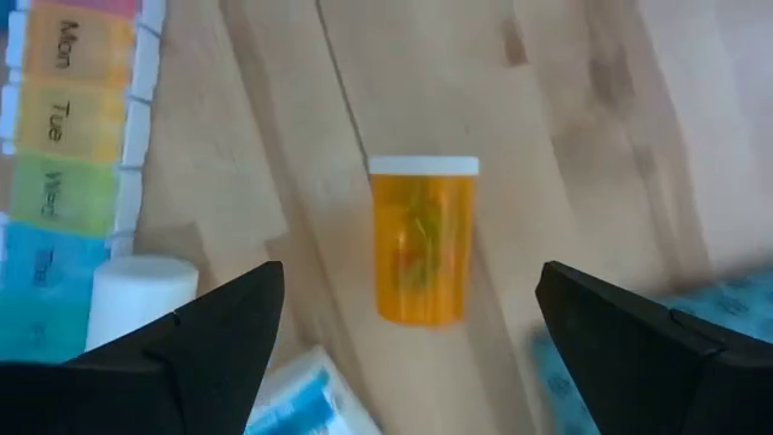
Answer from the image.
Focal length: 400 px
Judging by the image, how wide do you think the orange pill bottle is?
About 1.6 inches.

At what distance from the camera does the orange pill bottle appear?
Roughly 6.3 inches.

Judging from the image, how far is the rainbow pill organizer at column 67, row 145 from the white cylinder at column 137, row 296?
That's roughly 3.0 inches.

